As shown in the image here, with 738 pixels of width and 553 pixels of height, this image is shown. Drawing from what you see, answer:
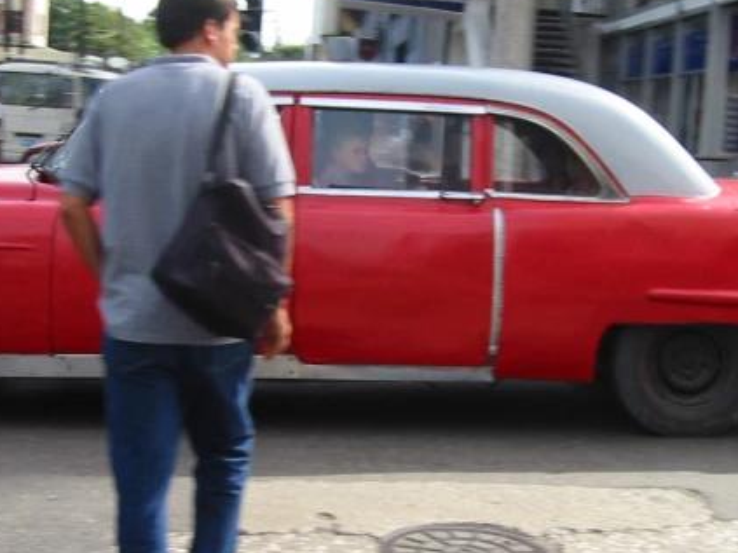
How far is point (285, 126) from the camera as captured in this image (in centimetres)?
585

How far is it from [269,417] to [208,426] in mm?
2984

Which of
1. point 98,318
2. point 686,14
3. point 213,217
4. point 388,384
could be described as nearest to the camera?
point 213,217

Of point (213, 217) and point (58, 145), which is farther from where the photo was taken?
point (58, 145)

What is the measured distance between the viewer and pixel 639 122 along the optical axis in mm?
6060

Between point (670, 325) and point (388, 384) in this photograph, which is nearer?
point (670, 325)

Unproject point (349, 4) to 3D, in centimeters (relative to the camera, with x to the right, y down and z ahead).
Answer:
(-39, -557, 2598)

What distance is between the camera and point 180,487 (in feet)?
16.5

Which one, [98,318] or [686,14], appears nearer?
[98,318]

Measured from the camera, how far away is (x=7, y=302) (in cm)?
575

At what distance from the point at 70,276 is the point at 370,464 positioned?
159 centimetres

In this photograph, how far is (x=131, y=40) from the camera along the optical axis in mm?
75318

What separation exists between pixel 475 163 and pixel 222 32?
2737 millimetres

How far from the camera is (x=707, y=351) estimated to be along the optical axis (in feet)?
19.9

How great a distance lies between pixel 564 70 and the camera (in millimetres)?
26071

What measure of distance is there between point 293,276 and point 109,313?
8.08ft

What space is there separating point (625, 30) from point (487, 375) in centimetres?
2020

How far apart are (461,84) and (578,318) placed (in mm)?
1236

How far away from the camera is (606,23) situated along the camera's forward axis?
26.1m

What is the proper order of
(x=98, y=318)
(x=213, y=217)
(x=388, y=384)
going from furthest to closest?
1. (x=388, y=384)
2. (x=98, y=318)
3. (x=213, y=217)

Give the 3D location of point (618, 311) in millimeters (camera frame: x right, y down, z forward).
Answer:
(1156, 162, 5824)

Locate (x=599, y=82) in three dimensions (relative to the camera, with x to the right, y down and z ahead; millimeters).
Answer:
(4874, -4099, 26668)

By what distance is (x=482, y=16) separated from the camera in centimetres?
2392
